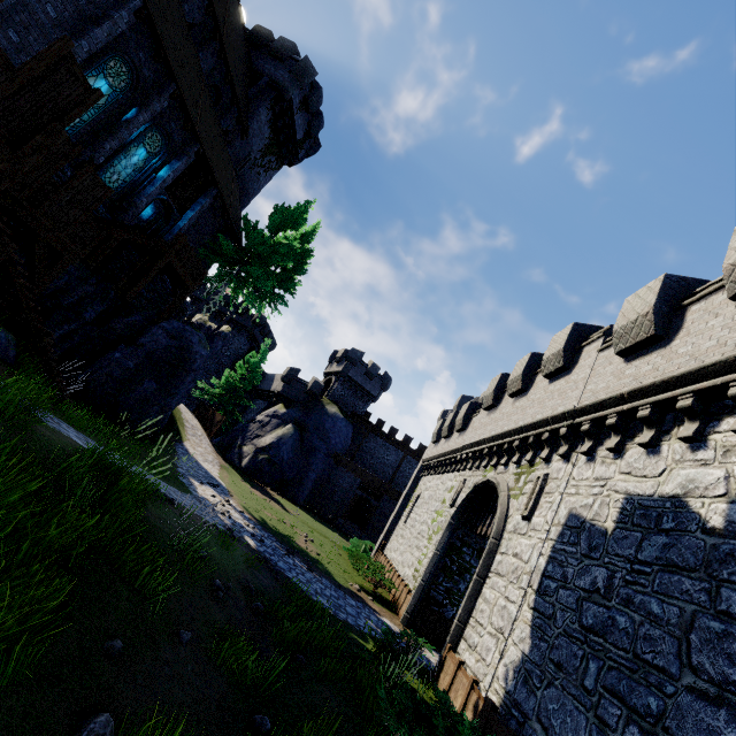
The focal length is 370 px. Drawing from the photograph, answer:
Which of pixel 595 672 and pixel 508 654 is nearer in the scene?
pixel 595 672

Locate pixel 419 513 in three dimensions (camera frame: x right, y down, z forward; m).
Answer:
(3.24, 9.21, 23.30)

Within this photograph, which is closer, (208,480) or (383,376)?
(208,480)

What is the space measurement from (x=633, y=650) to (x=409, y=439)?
40.5 metres

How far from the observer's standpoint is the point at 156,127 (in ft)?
55.7

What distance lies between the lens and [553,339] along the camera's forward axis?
1398 cm

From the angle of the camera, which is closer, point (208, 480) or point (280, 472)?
point (208, 480)

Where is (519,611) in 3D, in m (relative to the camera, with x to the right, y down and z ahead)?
(3.64, 5.86, 8.86)

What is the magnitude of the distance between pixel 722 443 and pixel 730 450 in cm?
23

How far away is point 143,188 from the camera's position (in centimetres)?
1789

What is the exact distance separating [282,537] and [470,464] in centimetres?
964

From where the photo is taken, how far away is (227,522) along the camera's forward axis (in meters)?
13.7

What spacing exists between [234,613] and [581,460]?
29.7 ft

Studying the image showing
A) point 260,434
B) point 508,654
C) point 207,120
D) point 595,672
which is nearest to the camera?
point 595,672

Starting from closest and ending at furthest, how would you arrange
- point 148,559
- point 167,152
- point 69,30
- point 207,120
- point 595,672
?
point 148,559
point 595,672
point 69,30
point 167,152
point 207,120

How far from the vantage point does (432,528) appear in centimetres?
1888

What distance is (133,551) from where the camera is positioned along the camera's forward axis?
556 cm

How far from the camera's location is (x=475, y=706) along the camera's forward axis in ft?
26.7

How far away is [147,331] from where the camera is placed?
18875mm

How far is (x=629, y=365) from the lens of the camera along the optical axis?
928 centimetres

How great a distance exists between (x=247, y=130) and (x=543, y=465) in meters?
28.5

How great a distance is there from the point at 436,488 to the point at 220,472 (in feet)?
46.1

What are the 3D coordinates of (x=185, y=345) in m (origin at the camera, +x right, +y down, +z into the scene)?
(-9.84, -1.21, 19.86)
